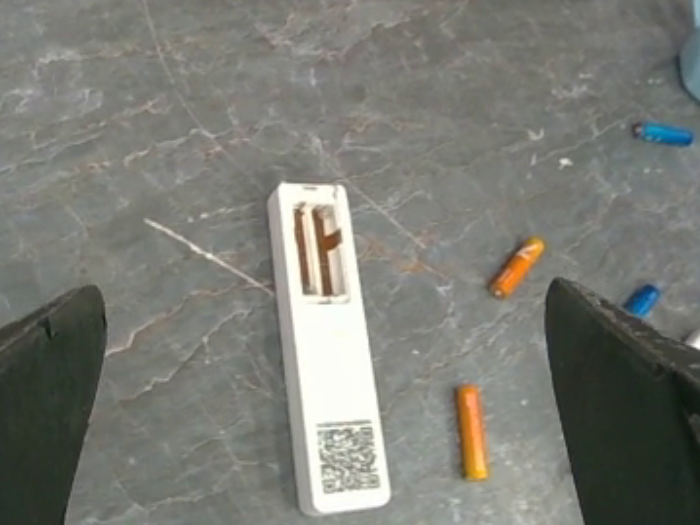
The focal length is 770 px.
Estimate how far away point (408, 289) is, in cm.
38.6
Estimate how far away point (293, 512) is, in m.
0.321
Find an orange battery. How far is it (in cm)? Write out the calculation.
Pixel: (466, 395)
Edge pixels: (467, 385), (477, 480)
Apparent size = √((477 - 467)² + (480 - 385)²) = 96 px
True size ≈ 4.3 cm
Distance = focal length × true size / apparent size = 770 × 4.3 / 96 = 34.5 cm
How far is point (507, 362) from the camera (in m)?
0.390
